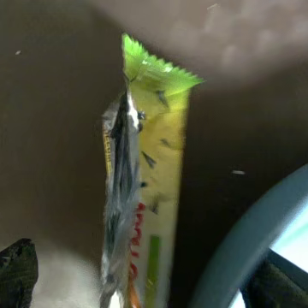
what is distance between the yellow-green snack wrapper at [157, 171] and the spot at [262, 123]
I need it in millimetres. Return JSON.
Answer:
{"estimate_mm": 53}
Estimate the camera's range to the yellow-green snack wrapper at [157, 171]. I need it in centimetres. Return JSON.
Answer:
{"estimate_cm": 11.8}
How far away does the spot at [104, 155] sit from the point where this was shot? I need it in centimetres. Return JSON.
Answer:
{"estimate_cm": 11.5}
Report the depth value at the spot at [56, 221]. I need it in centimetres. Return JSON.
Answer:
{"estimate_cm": 11.2}
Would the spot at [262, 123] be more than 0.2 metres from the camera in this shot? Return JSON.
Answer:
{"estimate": false}
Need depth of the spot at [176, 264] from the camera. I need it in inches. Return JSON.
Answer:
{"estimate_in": 4.9}
